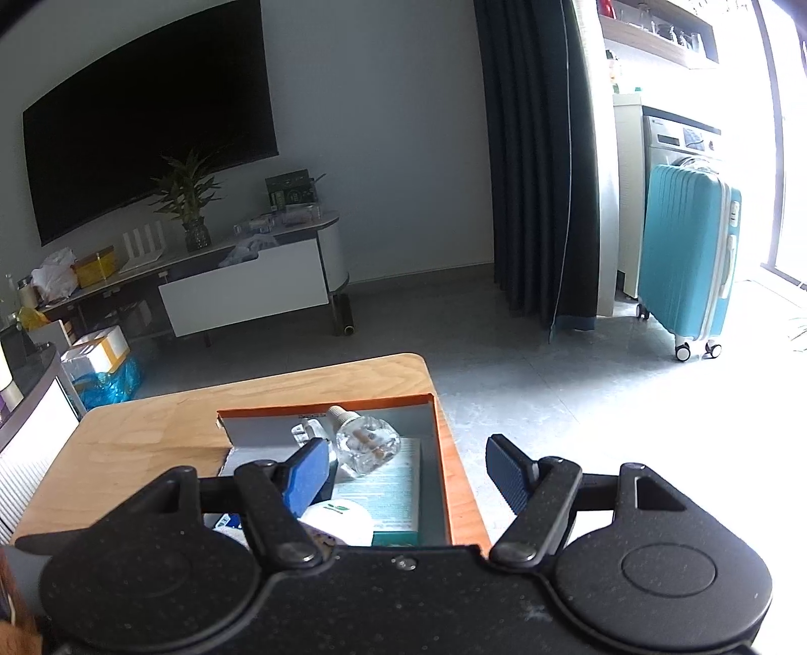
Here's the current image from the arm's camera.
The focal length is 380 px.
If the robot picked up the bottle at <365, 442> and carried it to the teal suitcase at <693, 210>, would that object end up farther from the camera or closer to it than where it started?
farther
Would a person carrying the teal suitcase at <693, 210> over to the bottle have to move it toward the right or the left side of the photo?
left
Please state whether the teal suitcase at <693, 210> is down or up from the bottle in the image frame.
up
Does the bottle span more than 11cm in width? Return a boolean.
false
